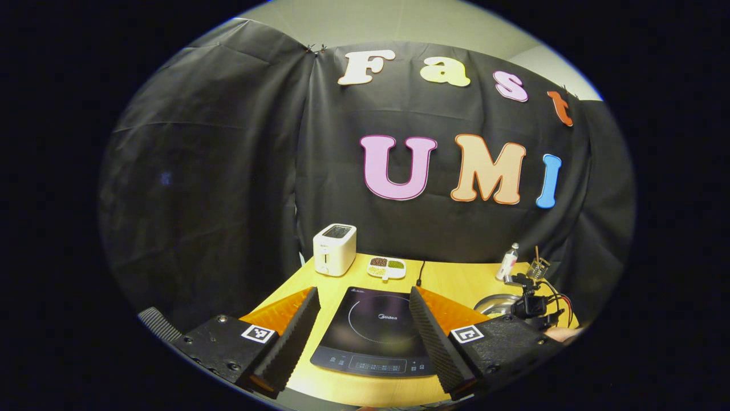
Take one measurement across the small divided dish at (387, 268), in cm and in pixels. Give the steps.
True span ≈ 16.0 cm
Edges: (367, 266), (406, 272)
Span in pixels = √((406 - 367)² + (272 - 266)²) = 39 px
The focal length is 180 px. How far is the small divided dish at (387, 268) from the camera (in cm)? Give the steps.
Depth = focal length × true span / span in pixels = 180 × 16.0 / 39 = 73.8 cm
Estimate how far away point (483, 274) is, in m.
0.64
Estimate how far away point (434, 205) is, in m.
0.72
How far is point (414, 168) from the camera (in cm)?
70.8
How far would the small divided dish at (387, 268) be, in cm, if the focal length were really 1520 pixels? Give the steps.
Depth = focal length × true span / span in pixels = 1520 × 16.0 / 39 = 623.6 cm
